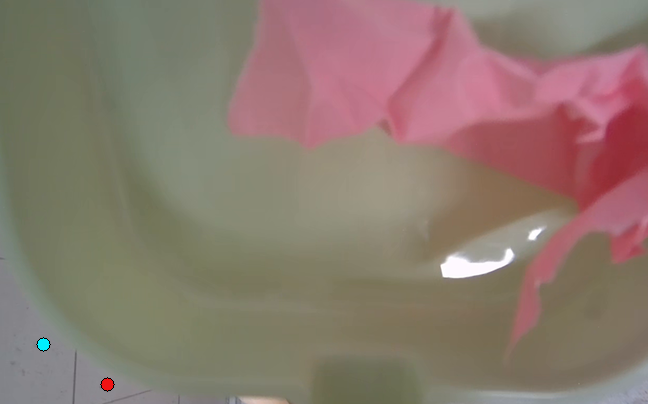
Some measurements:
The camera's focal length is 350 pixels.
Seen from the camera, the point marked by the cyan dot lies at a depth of 27.9cm.
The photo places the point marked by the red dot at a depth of 32.5cm.
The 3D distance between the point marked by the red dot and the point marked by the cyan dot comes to 7.3cm.
